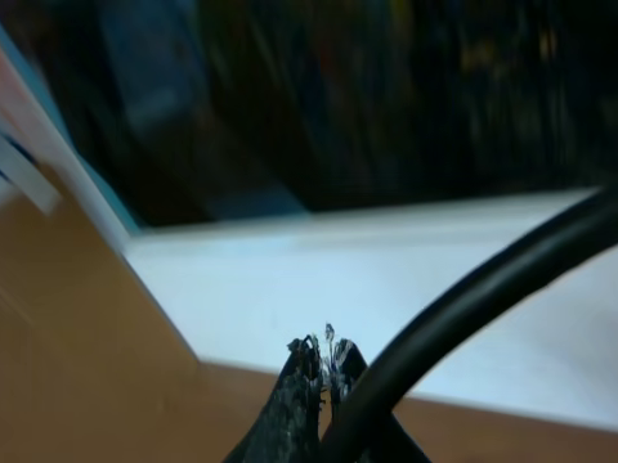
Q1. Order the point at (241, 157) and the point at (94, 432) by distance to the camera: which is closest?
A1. point at (241, 157)

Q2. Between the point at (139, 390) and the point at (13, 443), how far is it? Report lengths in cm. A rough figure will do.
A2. 25

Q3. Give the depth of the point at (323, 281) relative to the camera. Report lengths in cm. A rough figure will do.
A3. 71

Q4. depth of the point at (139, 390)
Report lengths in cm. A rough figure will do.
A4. 98

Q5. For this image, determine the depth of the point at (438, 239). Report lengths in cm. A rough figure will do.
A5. 55

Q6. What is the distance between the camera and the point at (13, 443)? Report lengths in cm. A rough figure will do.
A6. 78

